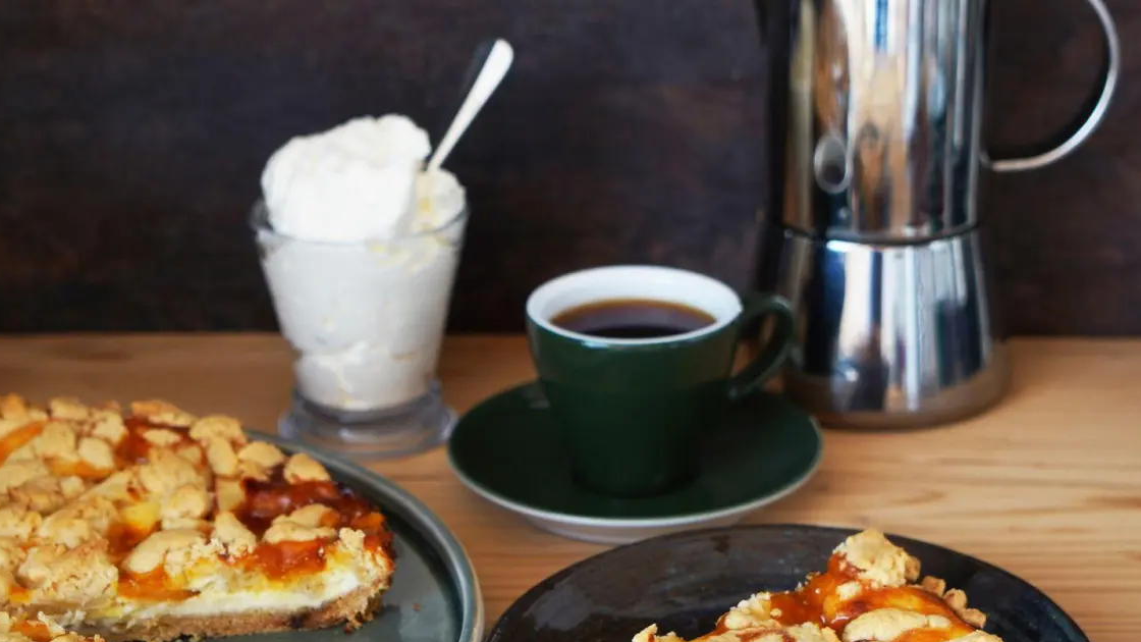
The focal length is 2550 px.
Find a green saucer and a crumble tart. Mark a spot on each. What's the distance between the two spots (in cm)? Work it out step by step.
Green saucer: at (566, 510), depth ~ 90.2 cm
Crumble tart: at (66, 520), depth ~ 84.9 cm
Difference across the image ~ 16.9 cm
Depth difference = 90.2 - 84.9 = 5.3 cm
Straight-line distance = sqrt(difference across the image**2 + depth difference**2) = sqrt(16.9**2 + 5.3**2) = 17.7 cm
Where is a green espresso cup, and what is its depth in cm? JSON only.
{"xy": [647, 379], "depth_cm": 88.9}
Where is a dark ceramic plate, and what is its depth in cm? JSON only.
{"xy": [694, 609], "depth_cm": 83.5}
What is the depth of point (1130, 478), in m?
0.959
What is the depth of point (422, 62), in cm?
104.5
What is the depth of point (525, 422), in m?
0.978
